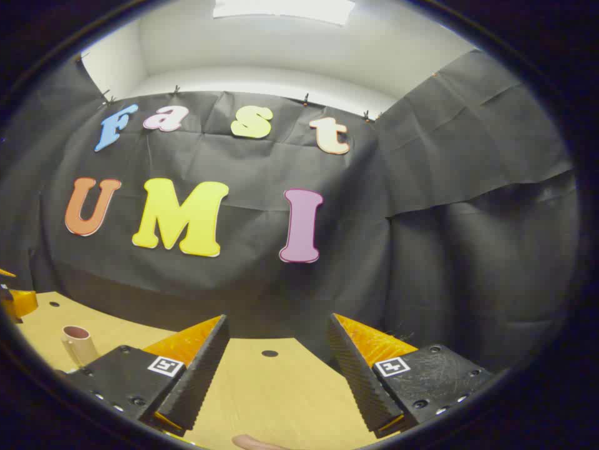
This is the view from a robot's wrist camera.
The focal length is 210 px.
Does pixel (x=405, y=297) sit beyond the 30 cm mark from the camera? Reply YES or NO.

YES.

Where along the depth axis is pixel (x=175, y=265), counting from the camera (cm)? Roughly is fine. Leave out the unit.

58

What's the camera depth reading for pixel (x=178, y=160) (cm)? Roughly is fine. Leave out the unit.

70

